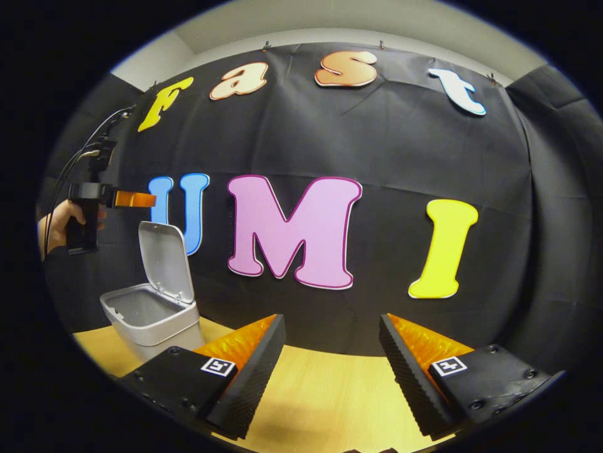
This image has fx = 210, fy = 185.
<question>how far is it the spot at (254, 264) to the spot at (287, 203)
[mm]</question>
<answer>202mm</answer>
<question>how far is it the spot at (200, 277) to the spot at (399, 273)
[mm]</question>
<answer>592mm</answer>
<question>how far is it the spot at (296, 252) to the spot at (345, 306)
[mm]</question>
<answer>207mm</answer>
<question>what depth is the spot at (254, 264) at
[mm]</question>
<answer>512mm</answer>
<question>Does the spot at (200, 277) sit beyond the 400mm mark from the camera? Yes or no?</question>
<answer>yes</answer>
